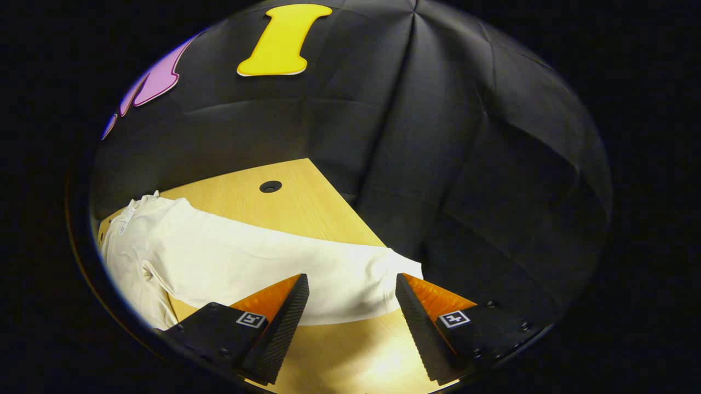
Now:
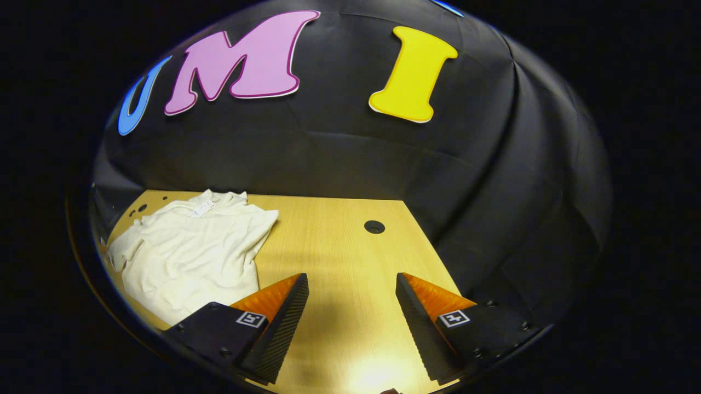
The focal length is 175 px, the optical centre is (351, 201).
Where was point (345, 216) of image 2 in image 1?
[242, 184]
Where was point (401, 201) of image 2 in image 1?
[306, 159]
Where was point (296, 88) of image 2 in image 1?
[175, 82]
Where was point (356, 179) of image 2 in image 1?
[246, 147]
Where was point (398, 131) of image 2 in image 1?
[273, 88]
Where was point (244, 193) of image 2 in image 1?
[156, 192]
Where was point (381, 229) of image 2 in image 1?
[277, 187]
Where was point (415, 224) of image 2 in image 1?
[318, 176]
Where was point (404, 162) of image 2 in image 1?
[290, 116]
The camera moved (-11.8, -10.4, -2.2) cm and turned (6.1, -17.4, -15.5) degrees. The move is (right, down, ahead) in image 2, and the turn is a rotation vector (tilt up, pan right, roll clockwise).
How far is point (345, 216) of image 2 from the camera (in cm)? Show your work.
Match in image 1: (242, 184)
Lens distortion: too large to triangulate
Estimated depth ≈ 47.3 cm
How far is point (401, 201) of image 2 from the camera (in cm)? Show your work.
Match in image 1: (306, 159)
Lens distortion: too large to triangulate
Estimated depth ≈ 58.1 cm
